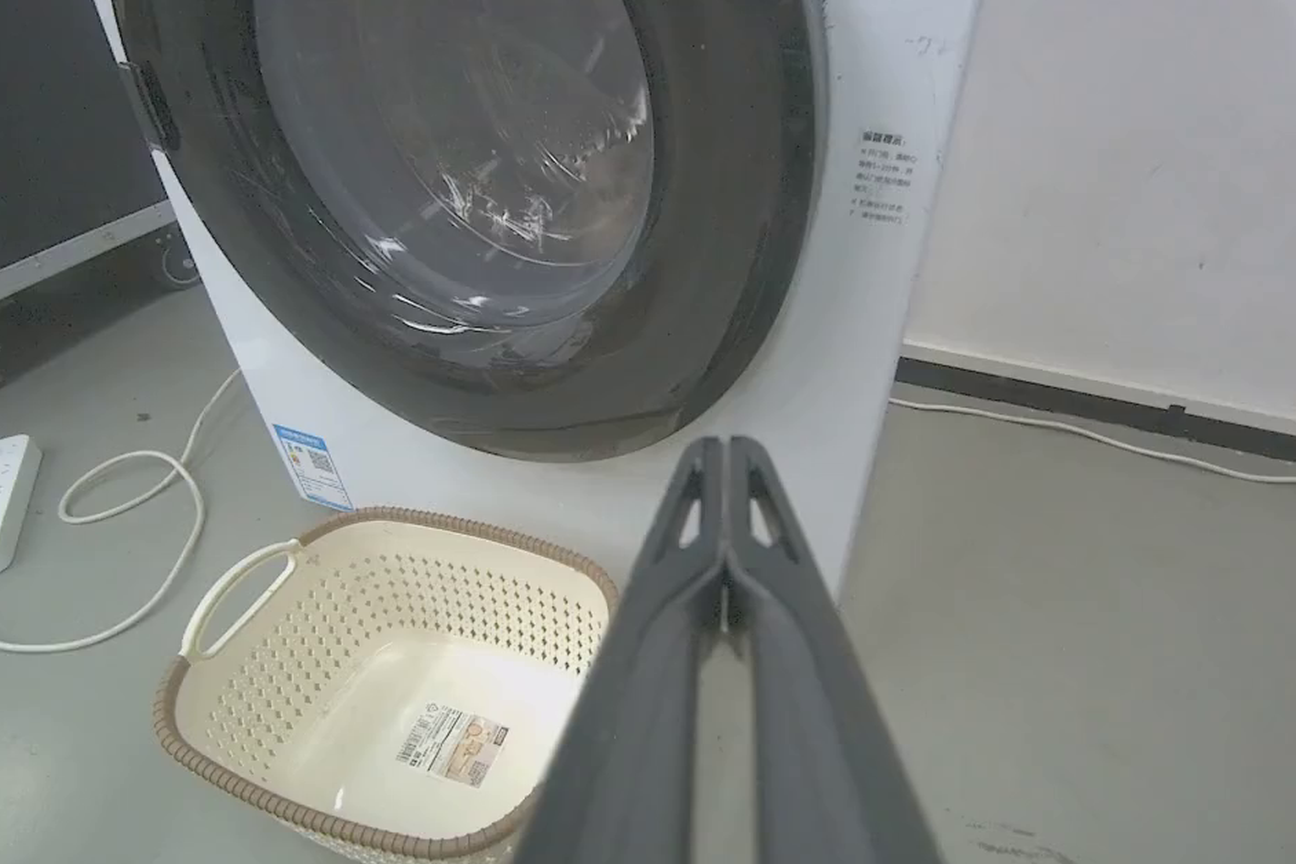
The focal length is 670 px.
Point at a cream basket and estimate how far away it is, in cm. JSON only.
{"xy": [365, 711], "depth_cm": 60.0}
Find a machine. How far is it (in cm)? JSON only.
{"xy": [550, 150], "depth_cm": 46.1}
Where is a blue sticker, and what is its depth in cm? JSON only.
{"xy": [305, 447], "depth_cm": 70.3}
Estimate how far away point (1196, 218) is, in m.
0.783
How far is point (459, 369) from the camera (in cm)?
49.7
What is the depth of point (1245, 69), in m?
0.691
